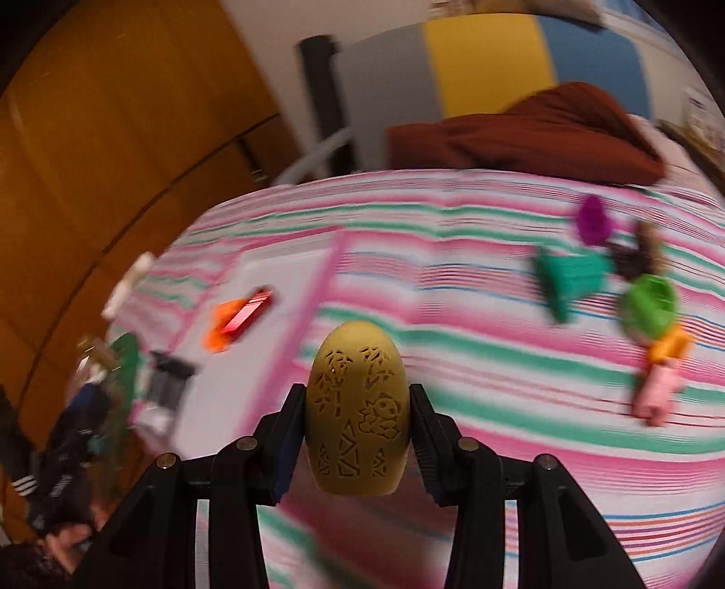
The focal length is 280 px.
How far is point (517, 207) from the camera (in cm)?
27.1
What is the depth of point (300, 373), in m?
0.230
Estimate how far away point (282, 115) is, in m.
1.175
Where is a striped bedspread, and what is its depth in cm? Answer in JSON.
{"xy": [434, 264], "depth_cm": 26.4}
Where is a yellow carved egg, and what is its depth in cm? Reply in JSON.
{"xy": [358, 397], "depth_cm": 9.5}
